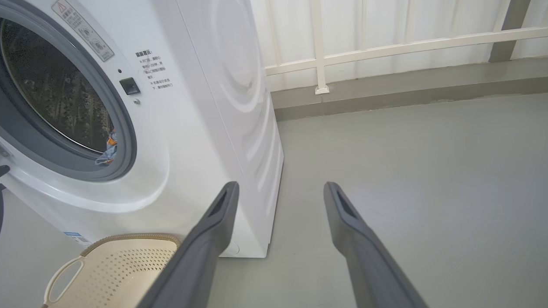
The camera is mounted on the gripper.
As for the spot at (421,89) and the spot at (237,160), the farther away is the spot at (421,89).
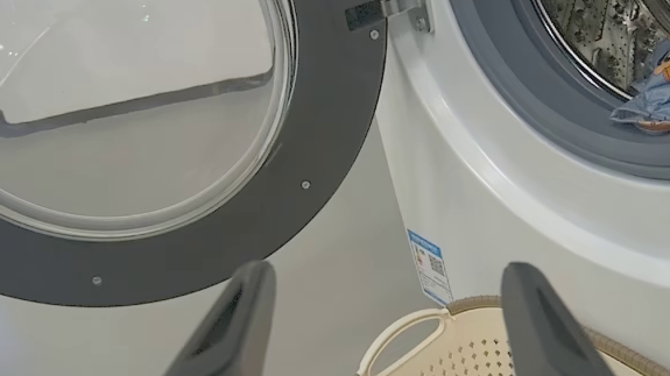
As for the spot at (499,371) and the spot at (481,76), the farther away is the spot at (499,371).
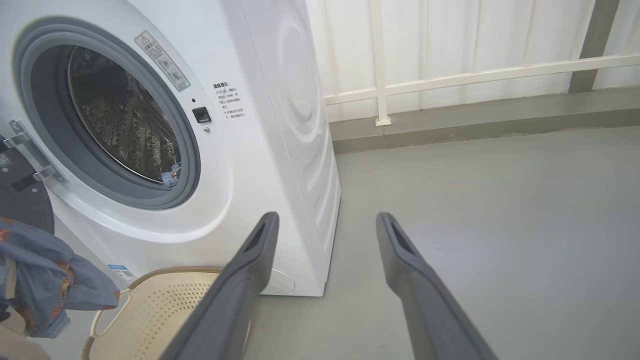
As for the spot at (216,20) and the spot at (136,328), the farther away is the spot at (136,328).
